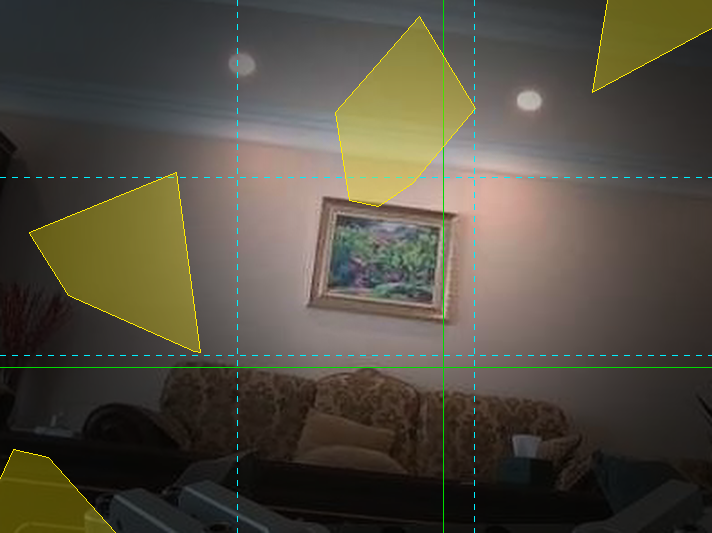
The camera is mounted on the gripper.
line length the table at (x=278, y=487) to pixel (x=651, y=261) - 3.14 m
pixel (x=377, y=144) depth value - 4.21 m
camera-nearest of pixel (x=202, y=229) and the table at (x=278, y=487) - The table at (x=278, y=487)
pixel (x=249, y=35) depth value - 3.55 m
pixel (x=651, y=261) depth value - 4.06 m
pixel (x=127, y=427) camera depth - 2.85 m
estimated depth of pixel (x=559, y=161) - 4.22 m
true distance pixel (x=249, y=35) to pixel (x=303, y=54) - 0.28 m
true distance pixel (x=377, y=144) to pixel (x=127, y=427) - 2.19 m
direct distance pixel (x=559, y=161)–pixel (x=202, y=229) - 2.14 m
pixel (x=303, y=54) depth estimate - 3.65 m
